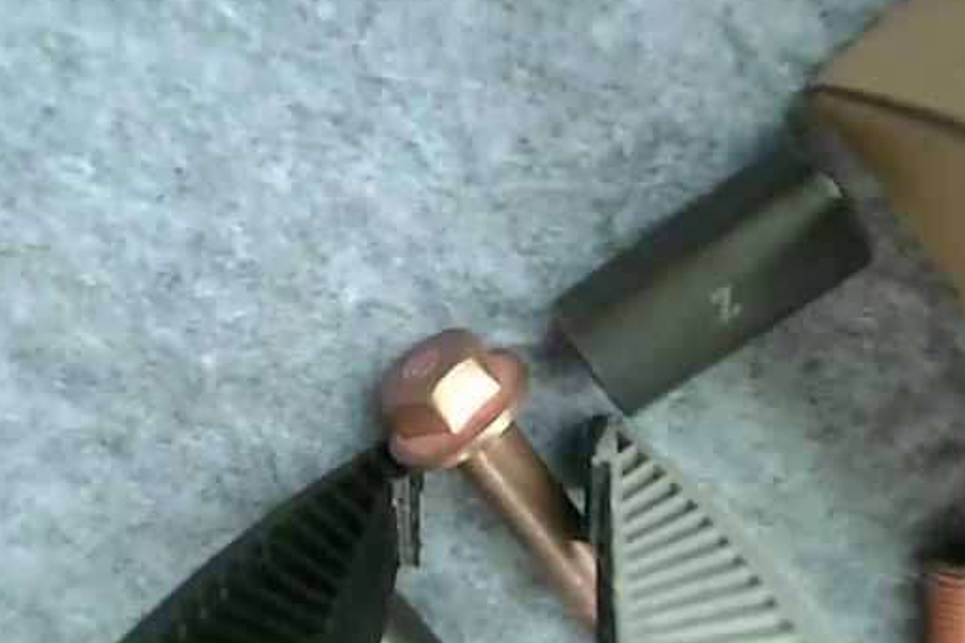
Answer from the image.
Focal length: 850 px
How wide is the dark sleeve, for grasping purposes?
Close to 1.8 cm.
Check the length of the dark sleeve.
About 3.5 cm, I think.
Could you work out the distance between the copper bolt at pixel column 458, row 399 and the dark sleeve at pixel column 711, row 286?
I get 3.3 cm.
